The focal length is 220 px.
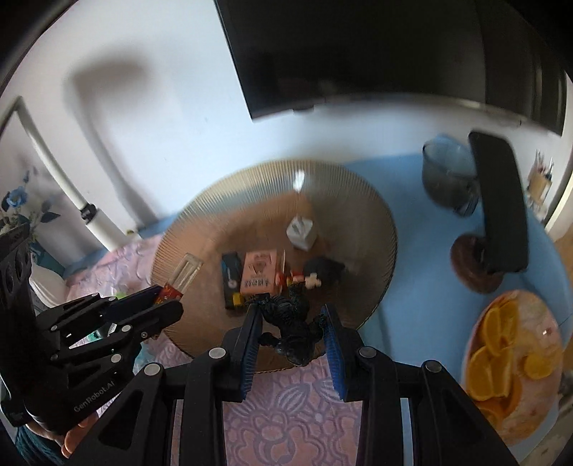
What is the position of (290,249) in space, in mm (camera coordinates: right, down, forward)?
(2, -6, 286)

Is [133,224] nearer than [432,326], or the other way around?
[432,326]

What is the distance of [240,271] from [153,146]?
0.903ft

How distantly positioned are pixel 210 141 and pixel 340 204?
0.24 metres

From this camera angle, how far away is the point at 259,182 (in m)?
0.30

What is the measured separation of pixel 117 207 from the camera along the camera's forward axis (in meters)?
0.37

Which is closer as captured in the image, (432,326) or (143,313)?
(143,313)

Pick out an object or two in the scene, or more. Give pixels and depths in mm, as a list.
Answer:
- small dark knobbly figurine [292,328]: 109 mm
- pink card box [259,273]: 249 mm

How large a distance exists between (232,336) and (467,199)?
1.069 ft

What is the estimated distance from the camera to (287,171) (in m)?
0.29

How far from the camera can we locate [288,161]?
11.30 inches

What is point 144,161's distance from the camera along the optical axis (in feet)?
1.04

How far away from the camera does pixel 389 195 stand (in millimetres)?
326

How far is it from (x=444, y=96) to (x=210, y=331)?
43.6cm

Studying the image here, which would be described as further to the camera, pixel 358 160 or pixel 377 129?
pixel 358 160

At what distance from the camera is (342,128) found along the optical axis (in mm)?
335

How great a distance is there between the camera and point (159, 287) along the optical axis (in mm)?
161

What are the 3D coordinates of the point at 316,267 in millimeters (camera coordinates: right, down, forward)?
(29, 14, 229)
